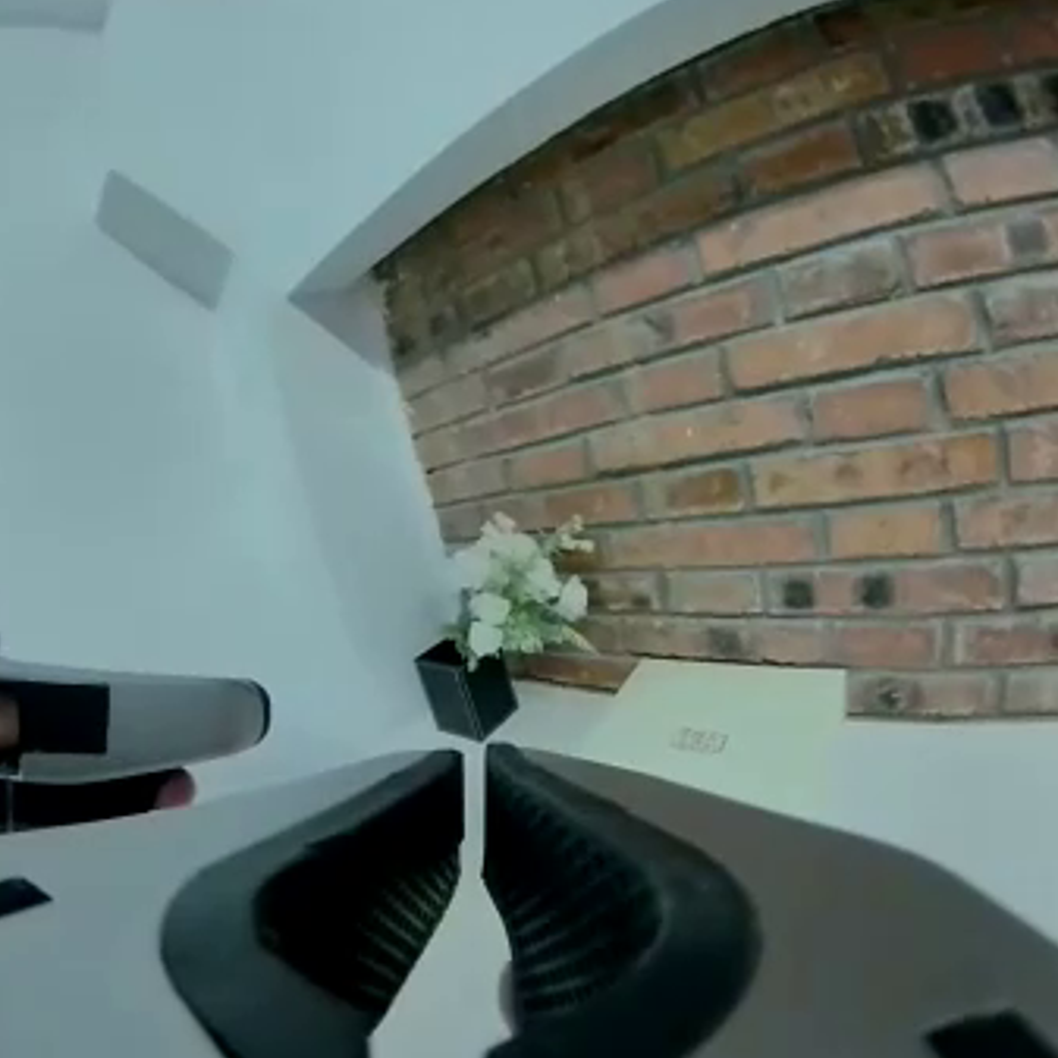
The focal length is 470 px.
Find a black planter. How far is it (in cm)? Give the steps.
Pixel: (472, 701)
Edges: (428, 702), (506, 676)
Span in pixels = √((506 − 428)² + (702 − 676)²) = 82 px
Actual span ≈ 11.4 cm
Depth = focal length × actual span ÷ span in pixels = 470 × 11.4 ÷ 82 = 65.3 cm
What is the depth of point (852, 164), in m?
0.310
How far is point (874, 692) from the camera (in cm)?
40.5
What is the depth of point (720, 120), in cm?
37.1
